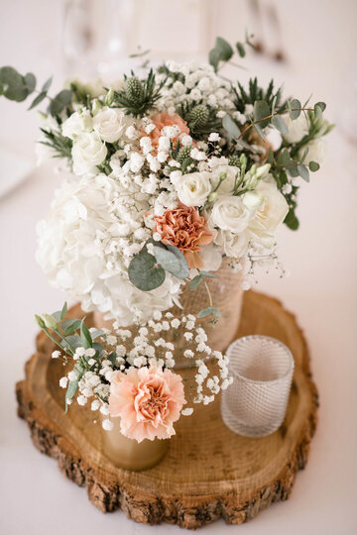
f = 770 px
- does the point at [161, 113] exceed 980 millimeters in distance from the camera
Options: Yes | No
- No
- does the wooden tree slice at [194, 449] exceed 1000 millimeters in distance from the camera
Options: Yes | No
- No
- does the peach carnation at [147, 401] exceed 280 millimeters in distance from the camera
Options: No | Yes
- Yes
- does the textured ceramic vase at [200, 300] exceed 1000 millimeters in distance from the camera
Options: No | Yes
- No
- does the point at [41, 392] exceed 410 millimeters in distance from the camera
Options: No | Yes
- Yes
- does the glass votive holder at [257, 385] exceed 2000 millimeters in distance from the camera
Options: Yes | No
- No
